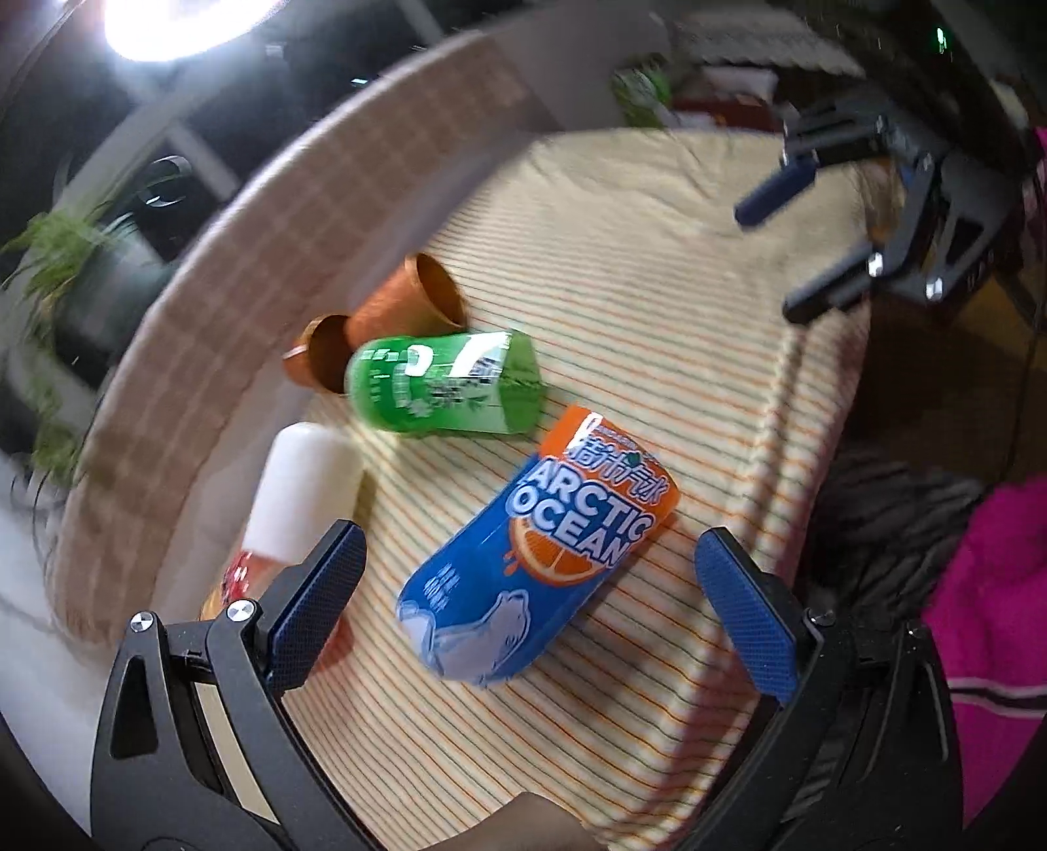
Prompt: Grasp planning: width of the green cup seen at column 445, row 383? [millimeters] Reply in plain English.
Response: Looks like 56 mm.

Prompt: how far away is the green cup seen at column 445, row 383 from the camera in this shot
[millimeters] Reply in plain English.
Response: It's about 212 mm away.

